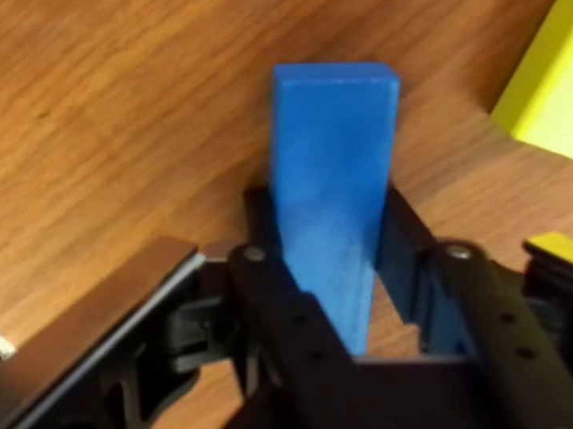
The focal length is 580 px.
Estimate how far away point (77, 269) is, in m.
0.19
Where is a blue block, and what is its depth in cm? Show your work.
Pixel: (333, 138)
Edges: (273, 205), (384, 210)
Apparent size = √((384 - 273)² + (210 - 205)²) = 111 px
True size ≈ 3.0 cm
Distance from the camera = focal length × true size / apparent size = 580 × 3.0 / 111 = 15.7 cm
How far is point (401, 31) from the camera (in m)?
0.16
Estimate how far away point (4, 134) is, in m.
0.17
